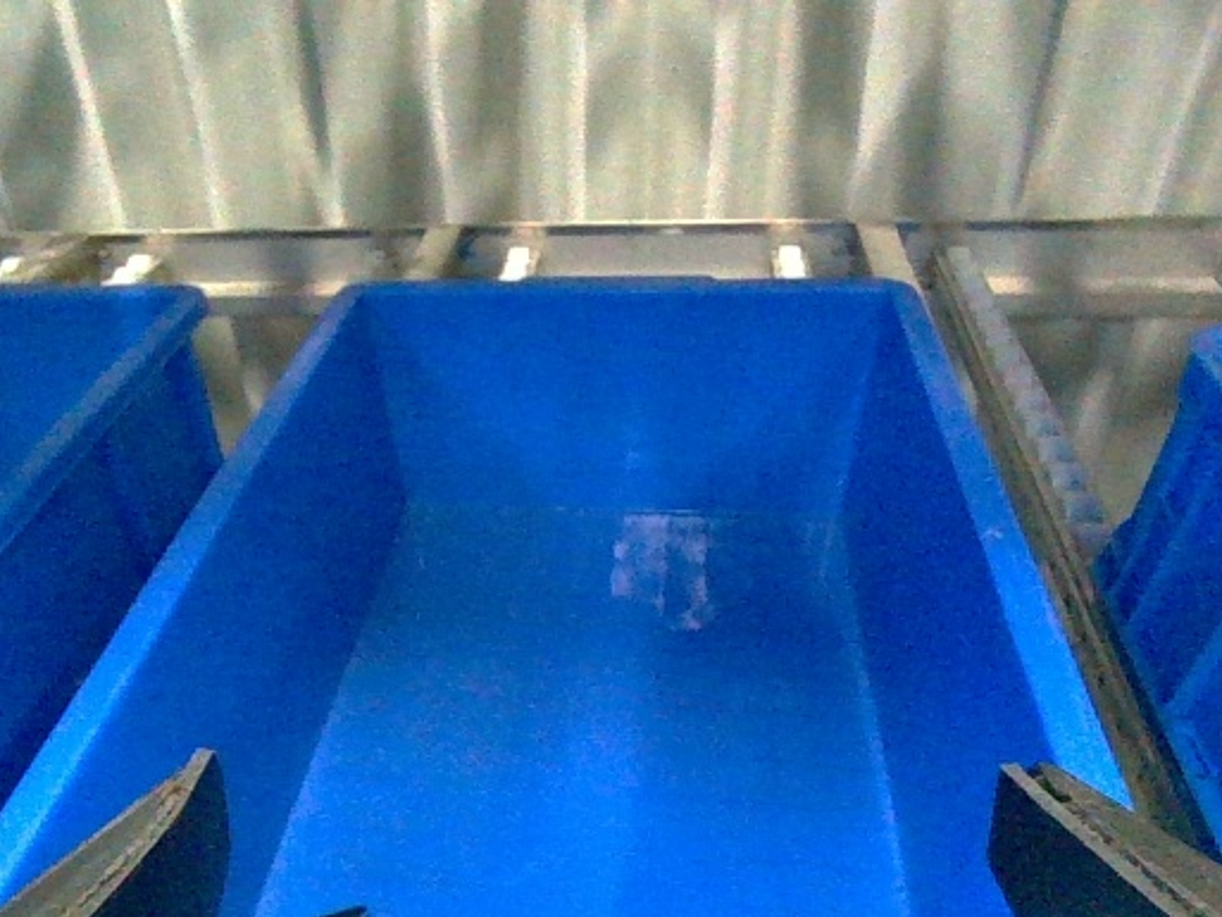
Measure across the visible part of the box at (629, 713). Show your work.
Physical span ≈ 36.1 cm
Opposite edges: (67, 713), (1094, 713)
Span in the image = 1094 − 67 = 1027 px
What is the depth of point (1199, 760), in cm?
47.2
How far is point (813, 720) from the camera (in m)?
0.553
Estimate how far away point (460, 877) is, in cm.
47.3
